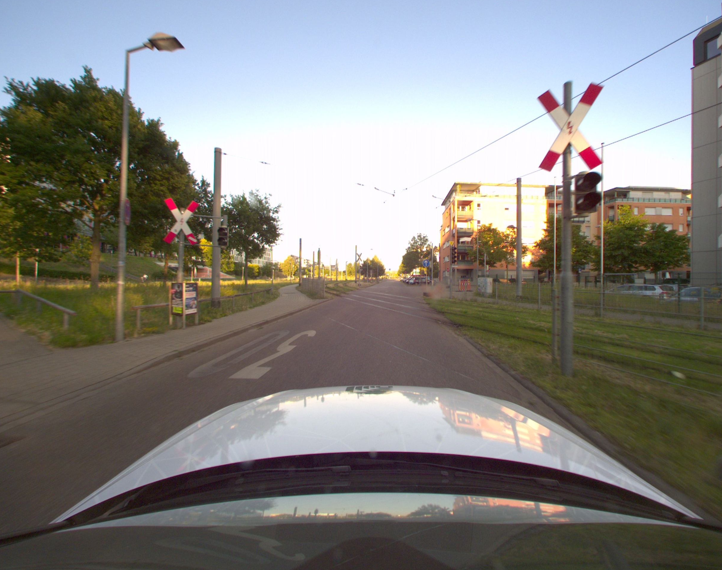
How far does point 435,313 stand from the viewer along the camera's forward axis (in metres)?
11.9

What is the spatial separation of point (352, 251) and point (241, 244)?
31643 millimetres

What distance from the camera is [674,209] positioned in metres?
49.7

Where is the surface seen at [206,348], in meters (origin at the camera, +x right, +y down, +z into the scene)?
(-3.39, 1.37, 6.46)

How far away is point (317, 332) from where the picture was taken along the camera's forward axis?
8013 millimetres

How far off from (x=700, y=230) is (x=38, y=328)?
43118 millimetres

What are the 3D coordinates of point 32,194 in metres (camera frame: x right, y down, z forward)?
(-13.76, -3.76, 12.24)

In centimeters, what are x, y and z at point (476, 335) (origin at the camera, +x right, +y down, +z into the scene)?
(278, 121, 694)

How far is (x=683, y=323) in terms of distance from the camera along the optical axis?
866 cm

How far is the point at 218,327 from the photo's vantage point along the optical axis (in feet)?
27.2

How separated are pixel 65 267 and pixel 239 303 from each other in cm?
5718

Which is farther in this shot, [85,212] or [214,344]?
[85,212]

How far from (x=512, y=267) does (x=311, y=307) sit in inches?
1728

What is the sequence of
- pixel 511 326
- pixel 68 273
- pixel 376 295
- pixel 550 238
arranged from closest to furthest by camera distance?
pixel 511 326, pixel 376 295, pixel 550 238, pixel 68 273

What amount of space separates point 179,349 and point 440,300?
1484 centimetres

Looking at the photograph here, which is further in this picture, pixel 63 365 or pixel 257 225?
pixel 257 225

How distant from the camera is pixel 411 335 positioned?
7.45 m

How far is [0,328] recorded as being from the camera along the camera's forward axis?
6.93 metres

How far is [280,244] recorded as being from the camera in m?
32.9

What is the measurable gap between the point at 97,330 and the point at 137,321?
0.84 meters

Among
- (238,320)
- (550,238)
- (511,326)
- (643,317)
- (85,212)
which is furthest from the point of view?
(550,238)

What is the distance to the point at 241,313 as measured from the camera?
11.2m

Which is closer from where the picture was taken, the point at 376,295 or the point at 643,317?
the point at 643,317
